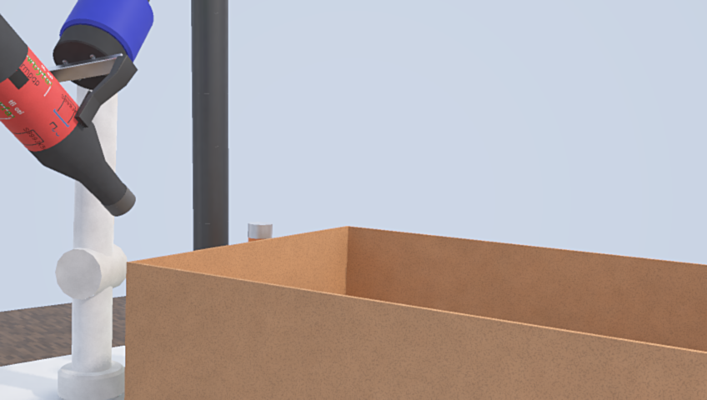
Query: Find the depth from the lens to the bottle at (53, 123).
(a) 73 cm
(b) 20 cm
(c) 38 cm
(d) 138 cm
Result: (a) 73 cm
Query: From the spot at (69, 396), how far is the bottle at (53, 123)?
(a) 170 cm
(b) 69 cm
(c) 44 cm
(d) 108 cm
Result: (c) 44 cm
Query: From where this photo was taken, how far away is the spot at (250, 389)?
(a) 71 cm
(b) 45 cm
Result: (a) 71 cm
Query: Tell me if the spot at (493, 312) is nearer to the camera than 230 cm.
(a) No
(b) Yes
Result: (b) Yes
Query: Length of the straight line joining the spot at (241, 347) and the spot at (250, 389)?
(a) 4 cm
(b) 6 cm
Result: (a) 4 cm
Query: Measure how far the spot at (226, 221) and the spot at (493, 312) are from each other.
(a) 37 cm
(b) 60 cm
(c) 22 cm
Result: (a) 37 cm
